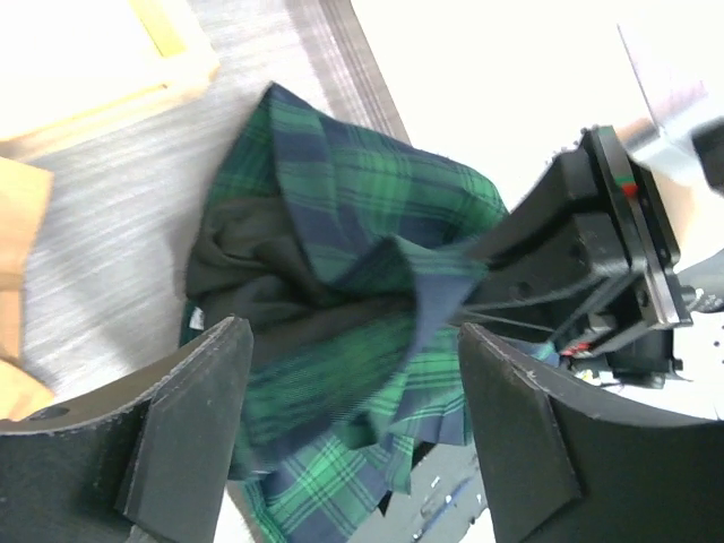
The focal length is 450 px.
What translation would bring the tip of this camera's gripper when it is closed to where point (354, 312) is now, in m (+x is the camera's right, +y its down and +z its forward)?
(-0.001, 0.001, 0.074)

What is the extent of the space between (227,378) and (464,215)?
27.0cm

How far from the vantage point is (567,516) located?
7.4 centimetres

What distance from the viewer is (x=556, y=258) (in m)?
0.164

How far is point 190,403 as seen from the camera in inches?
3.77

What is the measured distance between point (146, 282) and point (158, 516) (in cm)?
27.3

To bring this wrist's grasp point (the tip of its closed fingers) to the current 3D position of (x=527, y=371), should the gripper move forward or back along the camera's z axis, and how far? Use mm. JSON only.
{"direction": "back", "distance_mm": 53}

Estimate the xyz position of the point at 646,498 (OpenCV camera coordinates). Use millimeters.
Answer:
(37, 29, 57)

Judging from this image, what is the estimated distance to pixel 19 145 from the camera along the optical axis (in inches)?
10.27

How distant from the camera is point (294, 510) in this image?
0.342 metres

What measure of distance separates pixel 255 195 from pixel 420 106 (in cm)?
24.2

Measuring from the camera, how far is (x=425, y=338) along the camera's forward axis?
189 millimetres

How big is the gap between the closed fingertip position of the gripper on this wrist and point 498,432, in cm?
5.9

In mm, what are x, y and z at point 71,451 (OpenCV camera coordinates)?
(-38, 23, 57)

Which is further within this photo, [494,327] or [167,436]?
[494,327]

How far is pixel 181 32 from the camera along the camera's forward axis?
306 mm

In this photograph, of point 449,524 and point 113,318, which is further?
point 449,524

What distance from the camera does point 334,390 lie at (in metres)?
0.212

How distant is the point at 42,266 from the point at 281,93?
215 millimetres

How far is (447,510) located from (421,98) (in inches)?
17.43

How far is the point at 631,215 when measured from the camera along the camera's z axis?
0.502 ft

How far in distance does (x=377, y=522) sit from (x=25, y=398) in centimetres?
30.4

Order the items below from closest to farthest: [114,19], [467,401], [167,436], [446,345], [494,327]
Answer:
[167,436] < [467,401] < [494,327] < [446,345] < [114,19]

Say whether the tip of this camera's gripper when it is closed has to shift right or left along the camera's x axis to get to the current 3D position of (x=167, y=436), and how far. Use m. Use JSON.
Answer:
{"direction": "left", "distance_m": 0.034}

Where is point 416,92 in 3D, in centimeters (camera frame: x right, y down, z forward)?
(6.0, -20.1, 49.0)

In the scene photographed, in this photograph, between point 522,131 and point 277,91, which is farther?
point 522,131

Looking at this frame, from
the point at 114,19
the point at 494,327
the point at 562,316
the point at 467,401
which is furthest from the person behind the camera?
the point at 114,19
